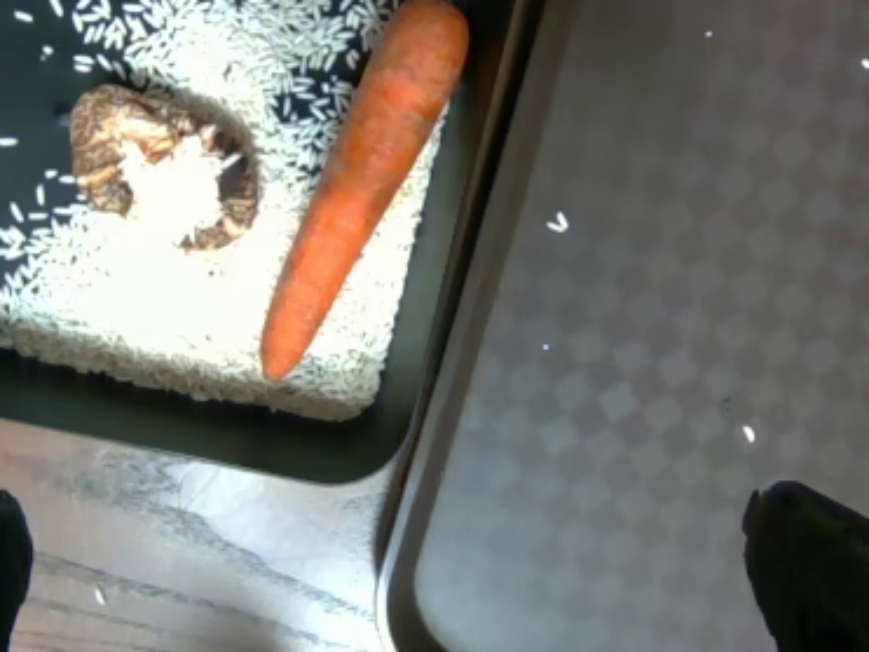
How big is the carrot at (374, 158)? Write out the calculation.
Real size ≈ 13.0 cm
Edge pixels: (282, 376), (442, 0)
Apparent size = sqrt((442 - 282)^2 + (376 - 0)^2) = 409 px
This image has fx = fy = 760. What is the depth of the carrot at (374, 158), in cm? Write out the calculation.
Distance = focal length * real size / apparent size = 760 * 13.0 / 409 = 24.2 cm
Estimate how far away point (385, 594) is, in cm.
27.2
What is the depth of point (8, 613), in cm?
9.2
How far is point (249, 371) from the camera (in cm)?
26.5
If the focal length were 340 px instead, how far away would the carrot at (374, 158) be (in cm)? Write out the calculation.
Distance = focal length * real size / apparent size = 340 * 13.0 / 409 = 10.8 cm
